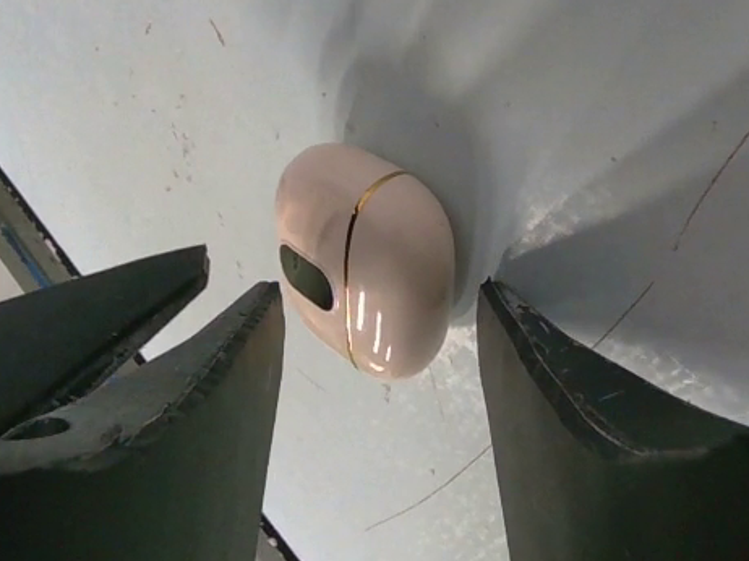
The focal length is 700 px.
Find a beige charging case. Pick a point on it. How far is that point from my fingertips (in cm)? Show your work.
Where the fingertips would meet: pixel (381, 294), depth ~ 14.9 cm
Beige charging case: pixel (365, 234), depth ~ 13.9 cm
Ahead = object depth - fingertip depth = 13.9 - 14.9 = -1.0 cm
Right of the fingertips ~ -0.3 cm
Down from the fingertips ~ -1.3 cm
Distance = sqrt(ahead**2 + right**2 + down**2) = sqrt((-1.0)**2 + (-0.3)**2 + (-1.3)**2) = 1.7 cm
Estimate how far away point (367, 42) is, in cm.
14.3
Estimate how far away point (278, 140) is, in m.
0.184
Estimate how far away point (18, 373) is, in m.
0.139
